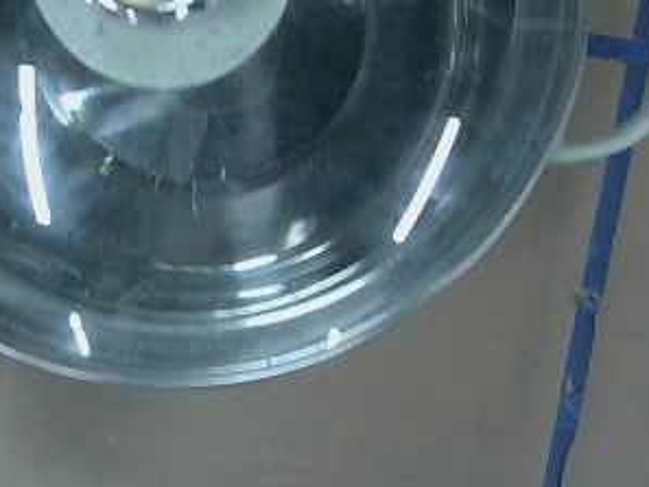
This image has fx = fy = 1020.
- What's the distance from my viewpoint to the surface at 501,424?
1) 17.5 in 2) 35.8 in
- 1)
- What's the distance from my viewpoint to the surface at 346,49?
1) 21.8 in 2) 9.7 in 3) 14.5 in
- 3)
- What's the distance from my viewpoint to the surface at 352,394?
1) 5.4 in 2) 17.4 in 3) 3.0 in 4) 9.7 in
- 2)
